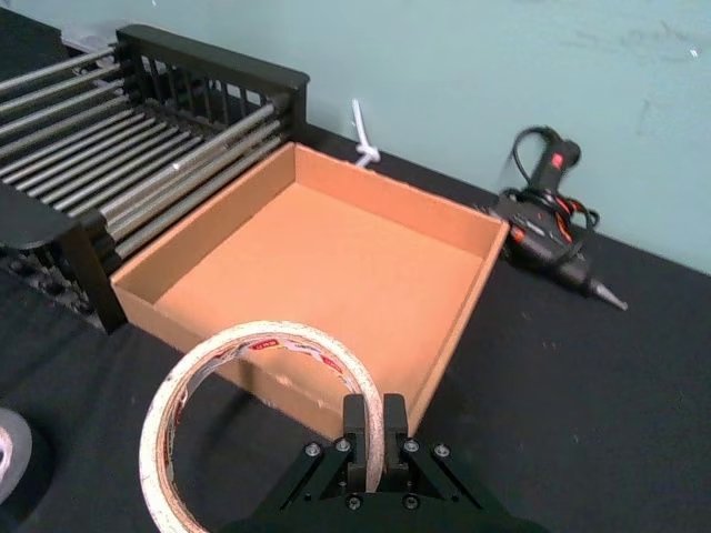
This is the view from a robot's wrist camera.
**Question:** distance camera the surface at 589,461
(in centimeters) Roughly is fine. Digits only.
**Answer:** 25

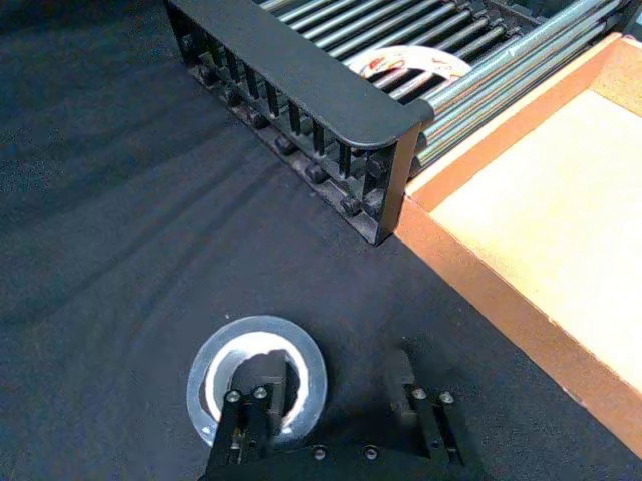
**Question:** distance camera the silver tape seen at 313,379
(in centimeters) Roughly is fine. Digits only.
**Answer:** 17

